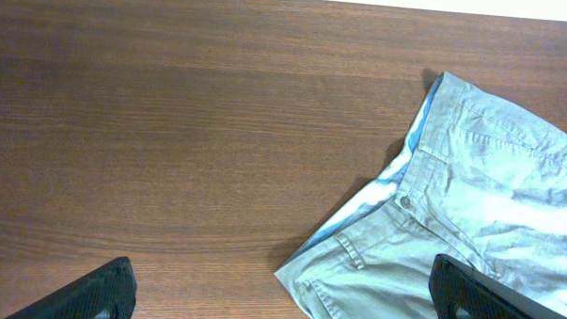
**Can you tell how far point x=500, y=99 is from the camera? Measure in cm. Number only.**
51.9

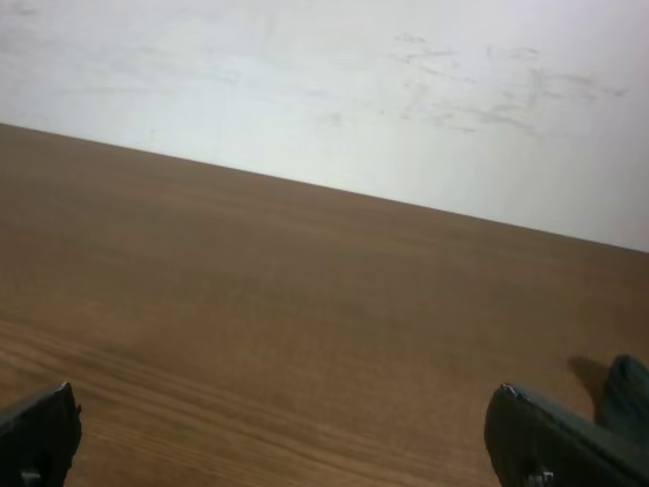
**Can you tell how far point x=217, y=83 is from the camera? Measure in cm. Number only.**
60.4

